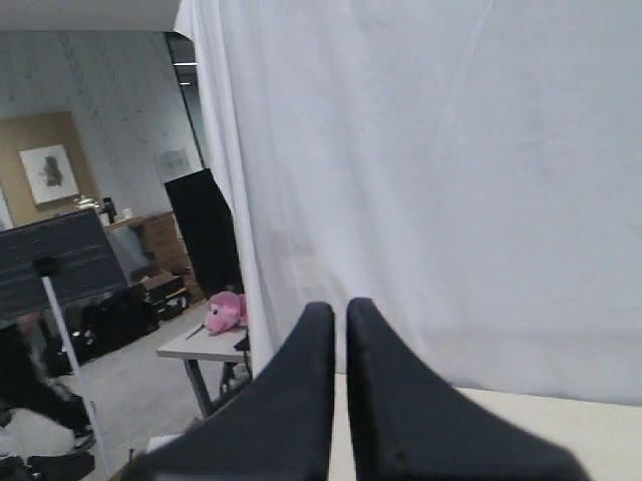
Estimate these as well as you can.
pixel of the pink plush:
<223, 313>
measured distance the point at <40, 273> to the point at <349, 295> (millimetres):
846
